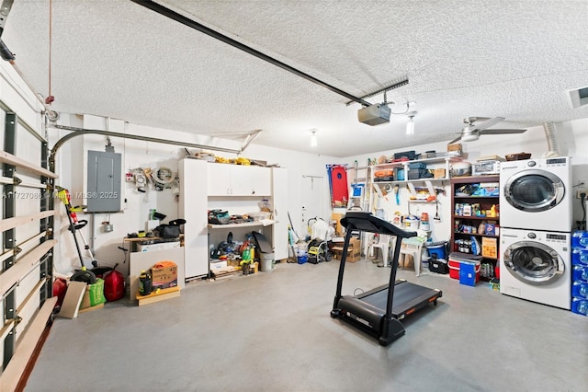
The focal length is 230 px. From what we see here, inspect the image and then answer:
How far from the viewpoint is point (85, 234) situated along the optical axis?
347cm

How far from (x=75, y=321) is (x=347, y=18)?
13.5 feet

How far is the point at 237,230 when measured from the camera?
16.2ft

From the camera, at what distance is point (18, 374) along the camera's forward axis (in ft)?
5.50

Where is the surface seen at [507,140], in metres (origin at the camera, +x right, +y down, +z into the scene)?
(3.89, -1.01, 4.23)

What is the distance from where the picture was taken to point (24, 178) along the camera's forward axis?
7.63 feet

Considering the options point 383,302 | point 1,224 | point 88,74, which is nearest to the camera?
point 1,224

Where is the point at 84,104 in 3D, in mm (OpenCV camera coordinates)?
(-2725, -1187, 3016)

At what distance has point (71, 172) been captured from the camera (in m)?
3.40

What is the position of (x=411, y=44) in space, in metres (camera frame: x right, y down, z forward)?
(0.92, -1.18, 1.82)

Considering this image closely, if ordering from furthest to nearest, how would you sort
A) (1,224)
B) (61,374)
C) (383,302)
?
(383,302), (61,374), (1,224)

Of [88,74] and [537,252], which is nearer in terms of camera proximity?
[88,74]

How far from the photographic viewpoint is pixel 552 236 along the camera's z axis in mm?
3170

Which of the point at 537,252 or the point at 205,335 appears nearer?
the point at 205,335

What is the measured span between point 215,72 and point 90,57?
1025mm

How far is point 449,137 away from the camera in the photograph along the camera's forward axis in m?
4.67

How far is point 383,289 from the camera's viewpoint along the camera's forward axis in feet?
10.9

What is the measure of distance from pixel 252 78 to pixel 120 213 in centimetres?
309

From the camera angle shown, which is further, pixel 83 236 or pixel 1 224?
pixel 83 236

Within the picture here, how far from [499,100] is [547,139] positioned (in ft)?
5.16

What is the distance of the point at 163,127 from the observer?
4.03m

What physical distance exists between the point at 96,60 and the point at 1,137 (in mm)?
968

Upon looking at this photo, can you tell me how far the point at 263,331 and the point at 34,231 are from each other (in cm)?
279
